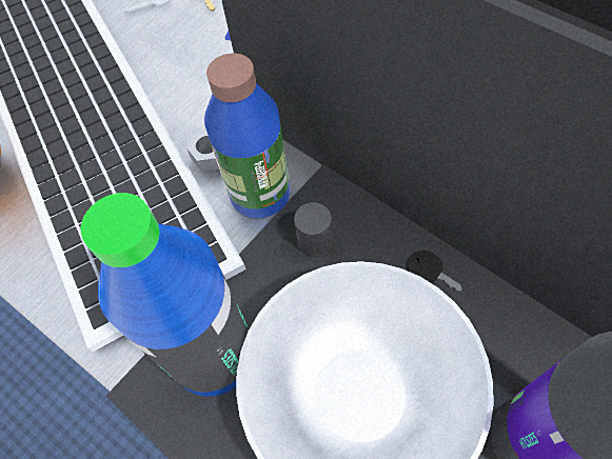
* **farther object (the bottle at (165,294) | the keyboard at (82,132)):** the keyboard
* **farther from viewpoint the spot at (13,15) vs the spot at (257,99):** the spot at (13,15)
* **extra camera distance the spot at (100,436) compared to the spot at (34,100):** 581 mm
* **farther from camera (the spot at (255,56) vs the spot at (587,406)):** the spot at (255,56)
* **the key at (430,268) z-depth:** 420 mm
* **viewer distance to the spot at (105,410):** 1117 mm
